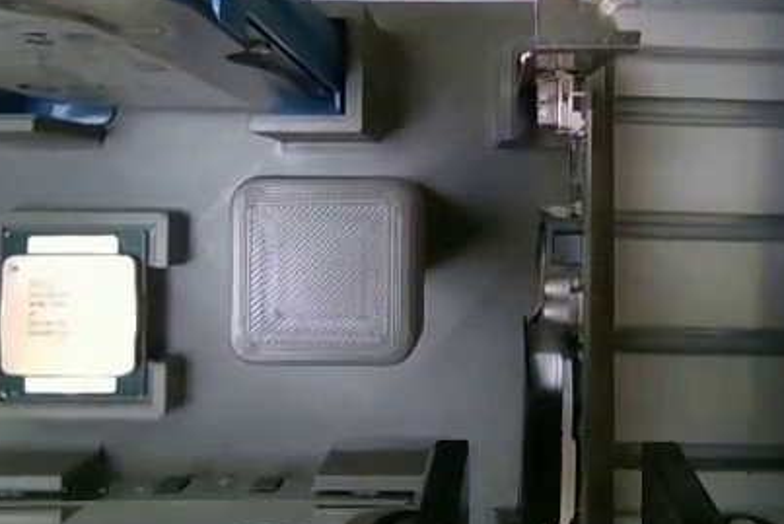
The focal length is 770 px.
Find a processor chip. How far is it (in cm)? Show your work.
Position in the image: (67, 304)
Edges: (0, 323), (137, 323)
Span in the image = 137 - 0 = 137 px
True span ≈ 4.1 cm
Distance from the camera = focal length × true span / span in the image = 770 × 4.1 / 137 = 23.0 cm
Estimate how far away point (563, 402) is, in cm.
17.9
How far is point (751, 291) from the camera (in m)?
0.26
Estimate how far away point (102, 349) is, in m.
0.23
